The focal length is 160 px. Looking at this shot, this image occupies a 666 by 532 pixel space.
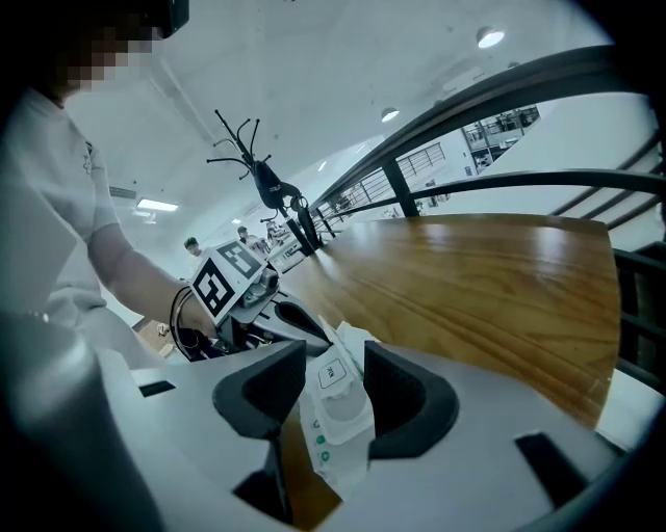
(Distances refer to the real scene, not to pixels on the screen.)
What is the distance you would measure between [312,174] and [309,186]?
1.280 ft

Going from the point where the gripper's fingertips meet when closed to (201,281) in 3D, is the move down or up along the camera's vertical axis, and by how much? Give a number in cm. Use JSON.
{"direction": "up", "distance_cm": 3.4}

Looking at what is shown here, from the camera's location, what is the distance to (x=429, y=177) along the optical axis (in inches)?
197.91

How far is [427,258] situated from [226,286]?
343 mm

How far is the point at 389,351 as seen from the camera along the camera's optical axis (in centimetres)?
8.4

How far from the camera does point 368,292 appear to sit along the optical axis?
31.6cm

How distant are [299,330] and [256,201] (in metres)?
4.957

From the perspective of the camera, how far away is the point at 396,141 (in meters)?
0.439

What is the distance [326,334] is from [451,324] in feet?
0.537

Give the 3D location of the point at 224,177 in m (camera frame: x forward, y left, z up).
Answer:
(3.437, 2.976, 2.384)

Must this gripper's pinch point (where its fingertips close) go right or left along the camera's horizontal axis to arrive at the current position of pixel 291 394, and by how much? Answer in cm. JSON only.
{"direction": "left", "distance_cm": 2.1}

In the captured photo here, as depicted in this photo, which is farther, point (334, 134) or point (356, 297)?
point (334, 134)

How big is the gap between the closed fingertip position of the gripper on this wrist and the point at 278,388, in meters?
0.045

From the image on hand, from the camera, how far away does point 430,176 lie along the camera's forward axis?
5029 mm

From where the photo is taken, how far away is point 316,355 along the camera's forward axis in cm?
18.7

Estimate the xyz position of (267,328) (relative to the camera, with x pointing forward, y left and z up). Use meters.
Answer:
(0.169, 0.077, -0.075)

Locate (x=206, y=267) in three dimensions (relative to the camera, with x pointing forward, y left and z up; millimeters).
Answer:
(154, 148, -3)

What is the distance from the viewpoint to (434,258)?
28.2 centimetres

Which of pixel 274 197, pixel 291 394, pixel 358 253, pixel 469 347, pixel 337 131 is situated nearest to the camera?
pixel 291 394

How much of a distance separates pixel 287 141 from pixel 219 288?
465.6 centimetres

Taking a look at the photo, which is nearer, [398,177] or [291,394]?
[291,394]

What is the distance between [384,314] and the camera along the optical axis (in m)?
0.244

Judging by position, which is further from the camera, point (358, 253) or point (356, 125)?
point (356, 125)

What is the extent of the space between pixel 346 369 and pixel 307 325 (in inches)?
3.25

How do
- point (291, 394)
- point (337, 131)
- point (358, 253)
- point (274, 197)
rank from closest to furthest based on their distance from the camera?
point (291, 394)
point (358, 253)
point (274, 197)
point (337, 131)

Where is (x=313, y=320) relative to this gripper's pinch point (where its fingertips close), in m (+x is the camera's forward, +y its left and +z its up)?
(0.106, 0.021, -0.025)

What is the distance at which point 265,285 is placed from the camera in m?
0.200
